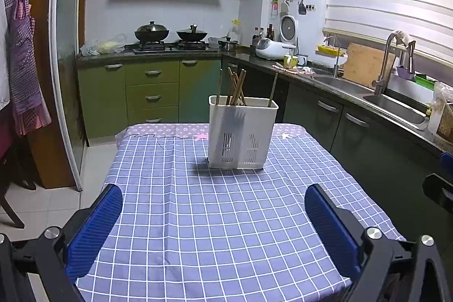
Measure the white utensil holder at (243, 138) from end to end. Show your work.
Real size ≈ 13.8 cm
Edge pixels: (209, 131), (272, 133)
Size in the image = √((272 − 209)² + (133 − 131)²) = 63 px
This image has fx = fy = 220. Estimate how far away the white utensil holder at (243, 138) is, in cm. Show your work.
Depth = focal length × real size / size in the image = 220 × 13.8 / 63 = 48.2 cm
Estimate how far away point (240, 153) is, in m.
0.494
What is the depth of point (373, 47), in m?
1.203
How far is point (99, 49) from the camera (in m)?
1.692
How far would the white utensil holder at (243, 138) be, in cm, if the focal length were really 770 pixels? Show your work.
Depth = focal length × real size / size in the image = 770 × 13.8 / 63 = 168.7 cm
